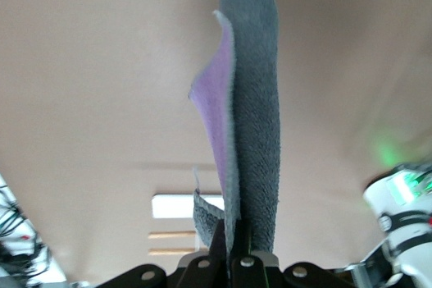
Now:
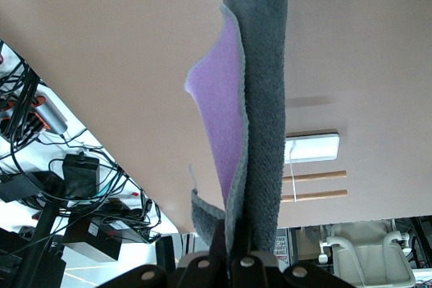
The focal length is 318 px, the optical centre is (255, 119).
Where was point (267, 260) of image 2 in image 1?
on the gripper
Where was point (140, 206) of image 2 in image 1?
[29, 250]
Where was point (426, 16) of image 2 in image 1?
[314, 120]
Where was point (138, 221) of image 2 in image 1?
[22, 267]
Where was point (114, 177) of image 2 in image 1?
[9, 218]
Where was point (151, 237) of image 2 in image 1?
[30, 286]
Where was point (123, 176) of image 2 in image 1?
[20, 218]
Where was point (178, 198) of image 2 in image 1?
[76, 244]
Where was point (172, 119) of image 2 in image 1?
[93, 168]
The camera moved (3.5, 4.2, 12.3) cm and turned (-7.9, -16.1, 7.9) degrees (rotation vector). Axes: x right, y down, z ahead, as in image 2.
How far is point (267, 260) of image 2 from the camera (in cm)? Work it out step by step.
Match in image 1: it moves with the camera, so can't triangulate
Depth by eye ≈ 12.8 cm
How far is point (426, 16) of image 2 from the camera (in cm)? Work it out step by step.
Match in image 1: (314, 120)
Lens distortion: small
Corrected for the turn = (314, 120) rotated by (7.9, 16.1, -7.9) degrees = (412, 58)
Parallax in y = 58 - 16 = 42 px
Pixels from centre = 58 - 119 = -61 px
Depth = (focal length · move down - pixels from centre · move ahead) / parallax = (318 · 4.2 - (-61) · 12.3) / 42 = (1335.6 - (-750.3)) / 42 = 2085.9 / 42 = 49.7 cm
